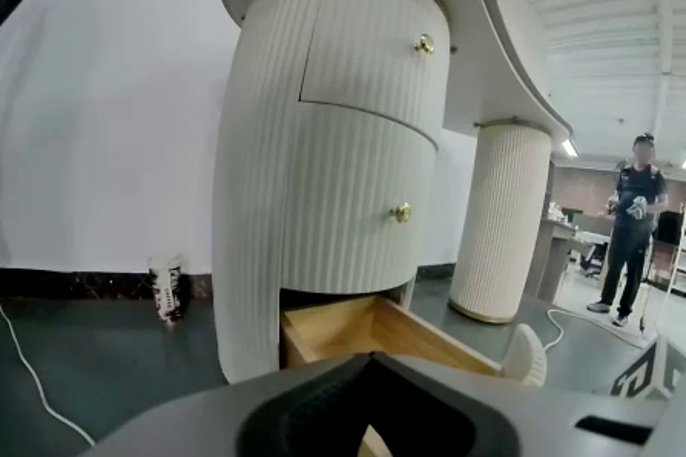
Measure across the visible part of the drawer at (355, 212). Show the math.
Physical span ≈ 21.5 cm
Opposite edges: (346, 291), (367, 113)
Apparent span = √((367 − 346)² + (291 − 113)²) = 179 px
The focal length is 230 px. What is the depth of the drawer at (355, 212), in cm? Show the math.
Depth = focal length × physical span ÷ apparent span = 230 × 21.5 ÷ 179 = 27.6 cm
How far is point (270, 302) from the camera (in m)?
0.283
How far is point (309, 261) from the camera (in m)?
0.269
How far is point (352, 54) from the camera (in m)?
0.219
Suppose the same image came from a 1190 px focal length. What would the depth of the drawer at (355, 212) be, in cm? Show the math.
Depth = focal length × physical span ÷ apparent span = 1190 × 21.5 ÷ 179 = 142.9 cm
